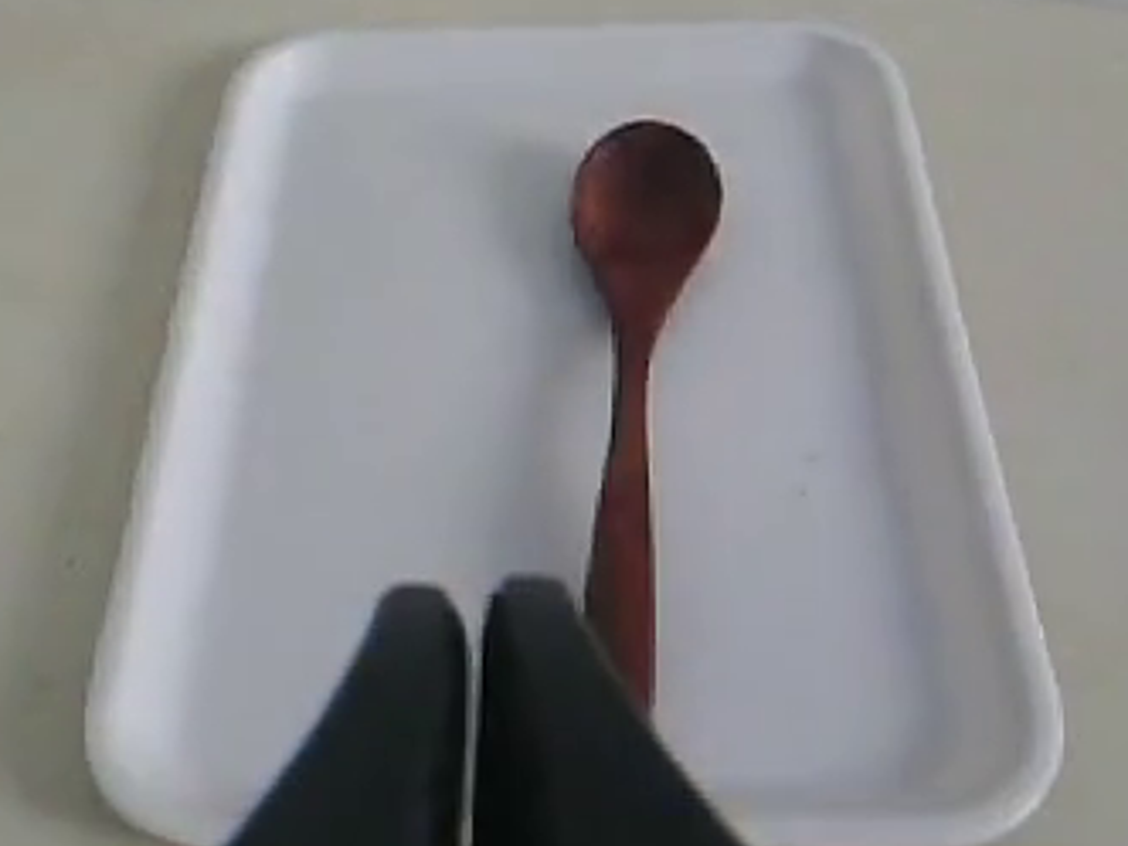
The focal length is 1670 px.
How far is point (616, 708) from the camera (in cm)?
9.7
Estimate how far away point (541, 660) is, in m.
0.102
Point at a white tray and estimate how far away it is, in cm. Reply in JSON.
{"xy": [358, 460], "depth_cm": 40.9}
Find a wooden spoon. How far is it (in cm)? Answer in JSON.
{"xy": [626, 433], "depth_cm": 40.3}
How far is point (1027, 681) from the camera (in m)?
0.347
